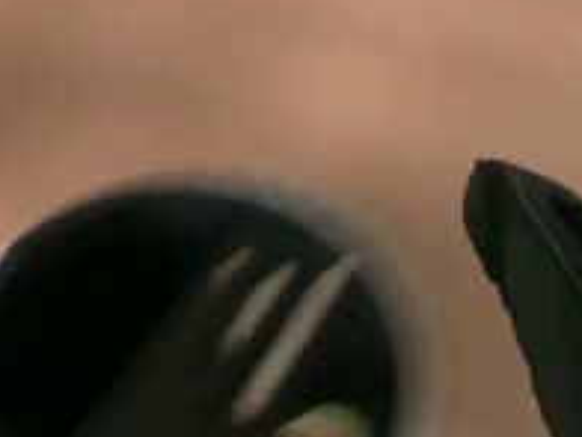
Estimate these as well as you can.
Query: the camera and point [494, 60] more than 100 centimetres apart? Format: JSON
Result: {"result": false}
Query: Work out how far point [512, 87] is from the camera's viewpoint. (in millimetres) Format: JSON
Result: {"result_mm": 654}
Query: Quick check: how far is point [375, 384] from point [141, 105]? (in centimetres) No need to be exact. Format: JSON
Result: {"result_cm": 44}
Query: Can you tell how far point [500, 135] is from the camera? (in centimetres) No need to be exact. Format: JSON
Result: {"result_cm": 64}
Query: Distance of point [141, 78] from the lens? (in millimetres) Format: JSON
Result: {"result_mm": 710}
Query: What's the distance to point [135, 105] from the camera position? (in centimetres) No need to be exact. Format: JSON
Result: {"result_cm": 70}
